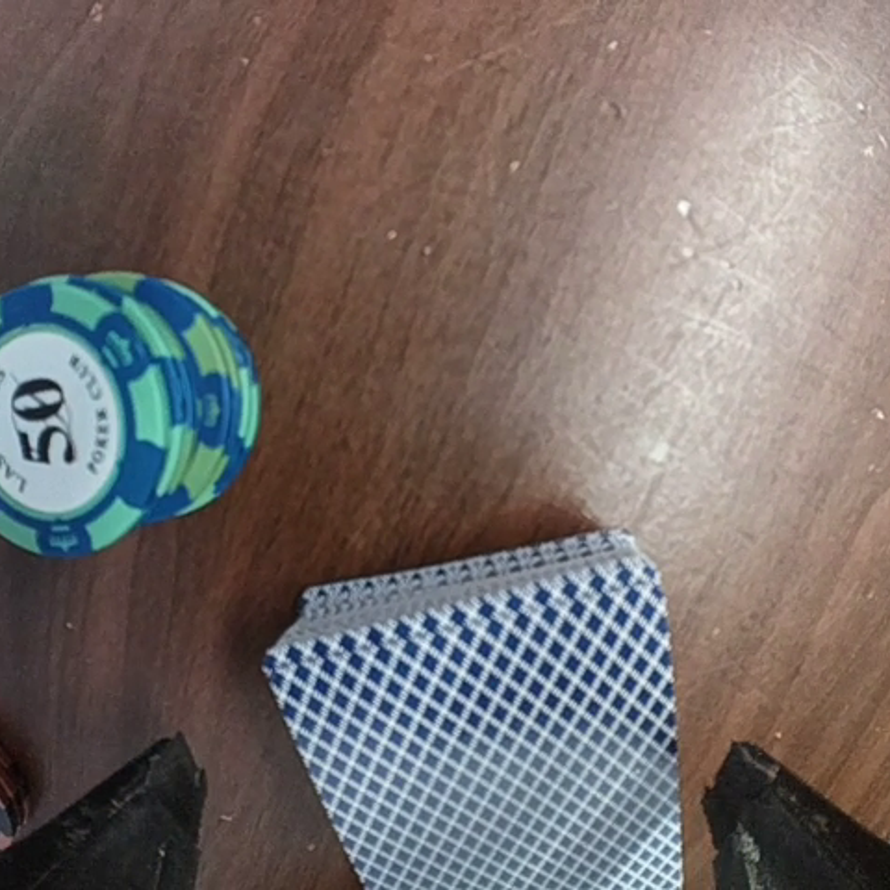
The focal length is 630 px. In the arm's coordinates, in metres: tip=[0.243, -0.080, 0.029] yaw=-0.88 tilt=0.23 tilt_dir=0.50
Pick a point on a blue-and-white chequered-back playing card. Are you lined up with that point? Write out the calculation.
Blue-and-white chequered-back playing card: at (479, 705)
Going straight down, the gripper lands at: (454, 779)
Offset right in the picture ≈ 0.004 m
Offset up in the picture ≈ 0.015 m
Picture right, in the arm's axes = (cos(yaw), sin(yaw)) = (cos(-0.88), sin(-0.88)) = (0.637, -0.771)
Picture up, in the arm's axes = (-sin(yaw), cos(yaw)) = (0.771, 0.637)
Move = offset right × picture right + offset up × picture up = 0.004 × (0.637, -0.771) + 0.015 × (0.771, 0.637) = (0.014, 0.006) m
New position = tip + move = (0.243, -0.080) + (0.014, 0.006) = (0.257, -0.074) m
Length of the move = √(0.014² + 0.006²) = 0.015 m
Lined up (within 0.02 m)? 0.015 < 0.02, so yes
